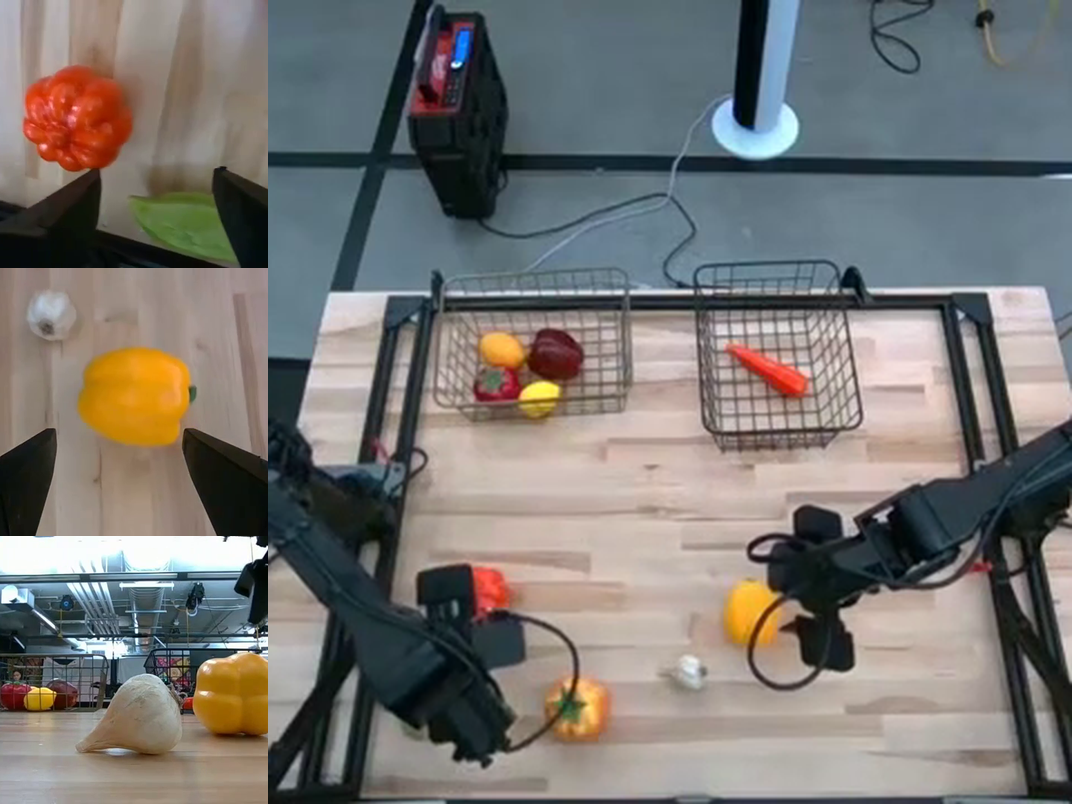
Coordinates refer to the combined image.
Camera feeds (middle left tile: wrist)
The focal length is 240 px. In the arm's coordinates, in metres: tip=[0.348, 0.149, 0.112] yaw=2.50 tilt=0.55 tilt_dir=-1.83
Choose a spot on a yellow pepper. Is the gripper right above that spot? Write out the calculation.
Yellow pepper: at (135, 396)
Spot straight below the gripper: (138, 440)
Gap right in the image ~ 0.000 m
Gap up in the image ~ 0.029 m
Image right, in the arm's axes = (cos(yaw), sin(yaw)) = (cos(2.50), sin(2.50)) = (-0.801, 0.598)
Image up, in the arm's axes = (-sin(yaw), cos(yaw)) = (-0.598, -0.801)
Move = gap right * image right + gap up * image up = 0.000 * (-0.801, 0.598) + 0.029 * (-0.598, -0.801) = (-0.017, -0.023) m
Target = tip + move = (0.348, 0.149) + (-0.017, -0.023) = (0.331, 0.126) m
Length of the move = sqrt((-0.017)**2 + (-0.023)**2) = 0.029 m
Lined up (within 0.02 m)? 0.029 >= 0.02, so no
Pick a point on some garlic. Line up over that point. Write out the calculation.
Garlic: at (51, 315)
Spot straight below the gripper: (138, 440)
Gap right in the image ~ -0.073 m
Gap up in the image ~ 0.105 m
Image right, in the arm's axes = (cos(yaw), sin(yaw)) = (cos(2.50), sin(2.50)) = (-0.801, 0.598)
Image up, in the arm's axes = (-sin(yaw), cos(yaw)) = (-0.598, -0.801)
Move = gap right * image right + gap up * image up = -0.073 * (-0.801, 0.598) + 0.105 * (-0.598, -0.801) = (-0.004, -0.128) m
Target = tip + move = (0.348, 0.149) + (-0.004, -0.128) = (0.344, 0.021) m
Length of the move = sqrt((-0.004)**2 + (-0.128)**2) = 0.128 m
Lined up already (within 0.02 m)? 0.128 >= 0.02, so no
